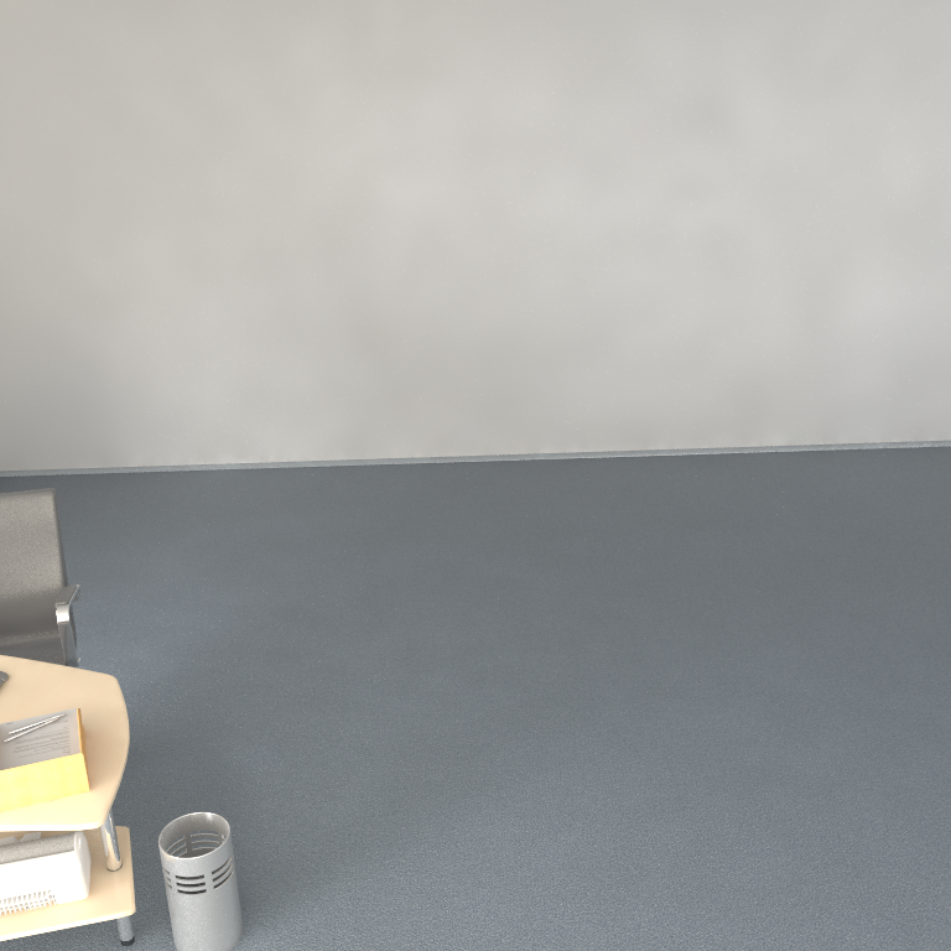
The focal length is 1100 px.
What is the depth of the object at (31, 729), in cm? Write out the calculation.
Opposite edges: (5, 740), (64, 714)
Actual span ≈ 17.7 cm
Span in the image = √((64 − 5)² + (740 − 714)²) = 64 px
Depth = focal length × actual span ÷ span in the image = 1100 × 17.7 ÷ 64 = 304.2 cm
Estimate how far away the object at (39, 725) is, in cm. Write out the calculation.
Opposite edges: (7, 737), (65, 713)
Actual span ≈ 17.1 cm
Span in the image = √((65 − 7)² + (737 − 713)²) = 63 px
Depth = focal length × actual span ÷ span in the image = 1100 × 17.1 ÷ 63 = 298.6 cm
